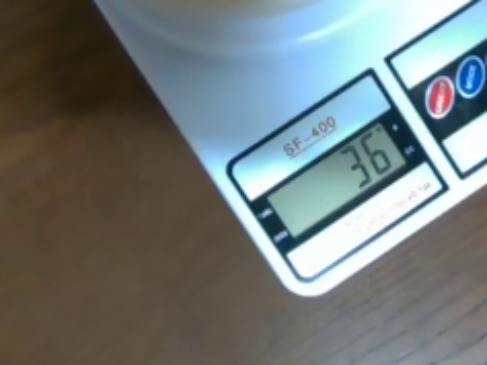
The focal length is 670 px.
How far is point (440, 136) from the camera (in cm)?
25.5
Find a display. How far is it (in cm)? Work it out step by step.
Location: (362, 163)
Endpoints: (280, 218), (392, 143)
Size in pixels = √((392 − 280)² + (218 − 143)²) = 135 px
Actual size ≈ 5.1 cm
Depth = focal length × actual size / size in pixels = 670 × 5.1 / 135 = 25.3 cm
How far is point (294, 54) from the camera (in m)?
0.251
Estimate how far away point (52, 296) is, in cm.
26.7
